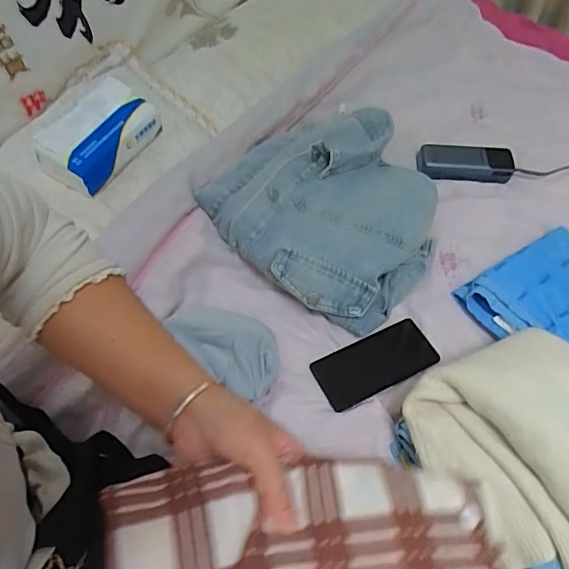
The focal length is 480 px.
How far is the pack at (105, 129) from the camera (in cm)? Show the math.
Edges: (53, 177), (137, 95)
Real span parallel to the image plane ≈ 16.5 cm
Apparent span = √((137 − 53)² + (177 − 95)²) = 117 px
Distance from the camera = focal length × real span / apparent span = 480 × 16.5 / 117 = 67.7 cm
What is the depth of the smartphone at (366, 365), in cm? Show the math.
Edges: (322, 391), (426, 337)
Real span parallel to the image plane ≈ 15.8 cm
Apparent span = √((426 − 322)² + (391 − 337)²) = 117 px
Distance from the camera = focal length × real span / apparent span = 480 × 15.8 / 117 = 64.8 cm
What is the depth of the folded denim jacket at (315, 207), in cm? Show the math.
Edges: (258, 145), (388, 319)
Real span parallel to the image plane ≈ 32.9 cm
Apparent span = √((388 − 258)² + (319 − 145)²) = 217 px
Distance from the camera = focal length × real span / apparent span = 480 × 32.9 / 217 = 72.8 cm
